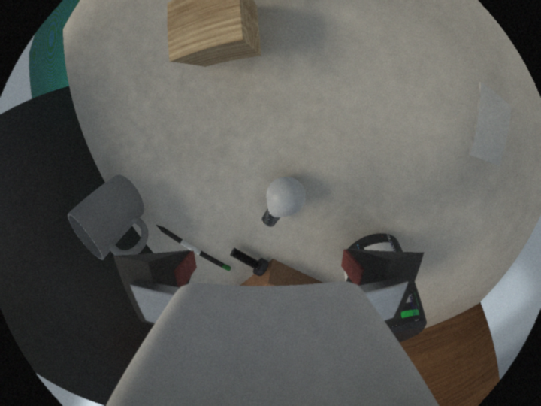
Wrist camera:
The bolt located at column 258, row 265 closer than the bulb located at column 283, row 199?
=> no
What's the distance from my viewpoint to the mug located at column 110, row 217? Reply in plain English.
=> The mug located at column 110, row 217 appears at a camera distance of 15.0 centimeters.
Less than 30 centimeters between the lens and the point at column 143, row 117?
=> yes
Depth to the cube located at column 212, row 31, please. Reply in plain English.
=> The estimated depth of the cube located at column 212, row 31 from the camera is 6.1 centimeters.
